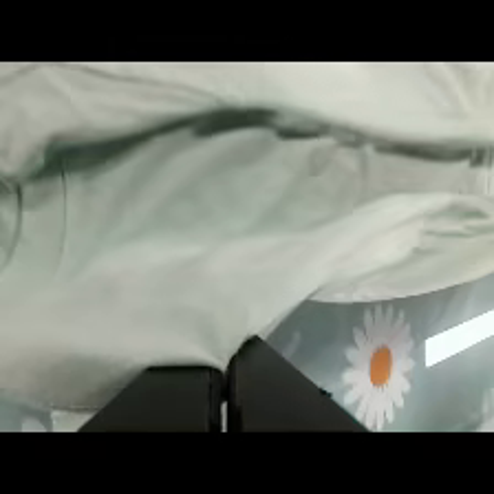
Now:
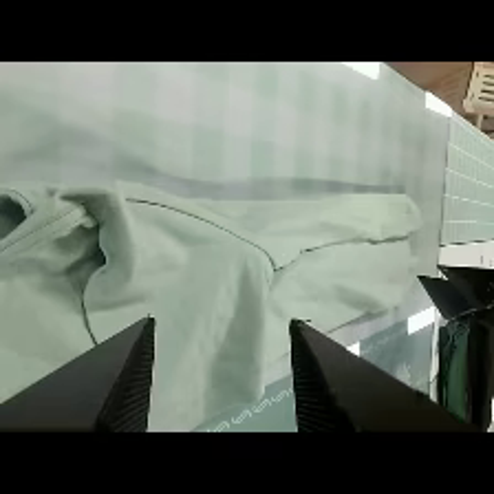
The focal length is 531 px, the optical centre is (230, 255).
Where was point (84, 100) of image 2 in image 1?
out of view
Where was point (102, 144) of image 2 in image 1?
out of view
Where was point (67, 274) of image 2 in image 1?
out of view
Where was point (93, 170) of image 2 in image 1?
out of view
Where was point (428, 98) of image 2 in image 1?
out of view
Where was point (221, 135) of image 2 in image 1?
out of view
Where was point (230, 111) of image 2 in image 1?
out of view
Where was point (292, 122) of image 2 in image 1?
out of view
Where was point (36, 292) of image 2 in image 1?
out of view
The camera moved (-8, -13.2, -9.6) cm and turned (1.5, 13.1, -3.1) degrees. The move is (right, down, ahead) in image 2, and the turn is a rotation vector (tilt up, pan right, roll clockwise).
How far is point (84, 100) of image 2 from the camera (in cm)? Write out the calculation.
Same point in image 1: out of view, so can't triangulate
Depth by eye ≈ 31.7 cm
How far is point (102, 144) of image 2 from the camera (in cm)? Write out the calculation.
Same point in image 1: out of view, so can't triangulate
Depth by eye ≈ 33.0 cm
